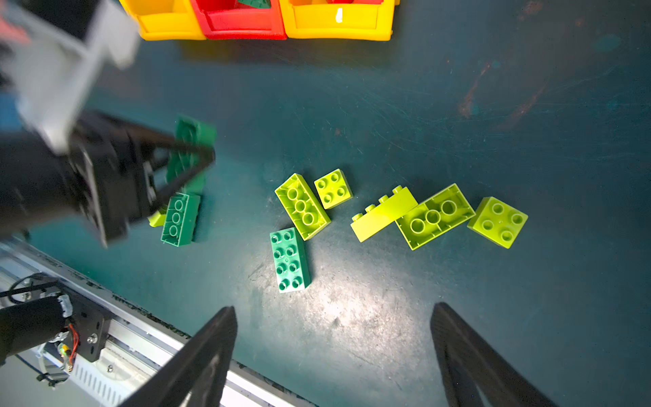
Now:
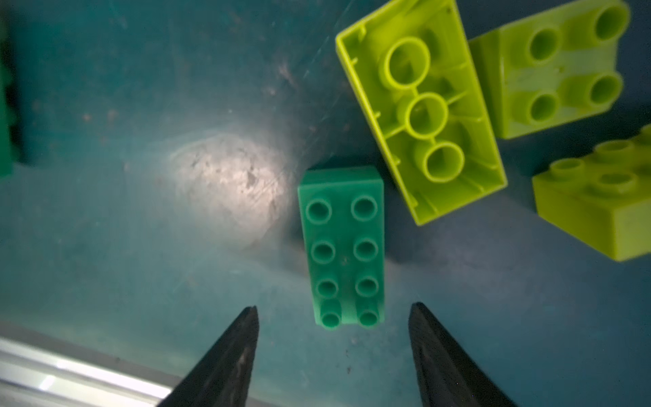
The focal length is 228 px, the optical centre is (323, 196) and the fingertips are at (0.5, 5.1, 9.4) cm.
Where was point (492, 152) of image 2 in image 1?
[322, 213]
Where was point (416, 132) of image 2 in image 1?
[298, 210]
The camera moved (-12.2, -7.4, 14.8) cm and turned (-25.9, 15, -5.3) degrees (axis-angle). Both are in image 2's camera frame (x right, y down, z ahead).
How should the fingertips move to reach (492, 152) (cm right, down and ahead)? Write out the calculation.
Match in image 1: (322, 213)
Lens distortion: small
Corrected for the turn = (322, 213) rotated by (25.9, -15, 5.3) degrees = (261, 100)
Shift in x = 261 - 492 = -231 px
Pixels from centre = 261 - 323 = -62 px
Depth = (focal length * move right - pixels from centre * move ahead) / shift = (228 * (-12.2) - (-62) * 14.8) / (-231) = (-2781.6 - (-917.6)) / (-231) = -1864 / (-231) = 8.1 cm
Right of the camera = (x - centre x) * depth / focal length = (492 - 323) * 8.1 / 228 = 6.0 cm
Down from the camera = (y - centre y) * depth / focal length = (152 - 196) * 8.1 / 228 = -1.6 cm
Offset = (right, down, depth) - fingertips = (6.0, -1.6, 8.1) - (0.5, 5.1, 9.4) = (5.5, -6.7, -1.3) cm
Between the fingers? no
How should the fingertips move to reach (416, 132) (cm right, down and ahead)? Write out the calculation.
Match in image 1: (298, 210)
Lens distortion: small
Corrected for the turn = (298, 210) rotated by (25.9, -15, 5.3) degrees = (232, 93)
Shift in x = 232 - 416 = -184 px
Pixels from centre = 232 - 323 = -91 px
Depth = (focal length * move right - pixels from centre * move ahead) / shift = (228 * (-12.2) - (-91) * 14.8) / (-184) = (-2781.6 - (-1346.8)) / (-184) = -1434.8 / (-184) = 7.8 cm
Right of the camera: about 3.2 cm
Down from the camera: about -2.0 cm
Offset = (right, down, depth) - fingertips = (3.2, -2.0, 7.8) - (0.5, 5.1, 9.4) = (2.7, -7.1, -1.6) cm
Between the fingers? no
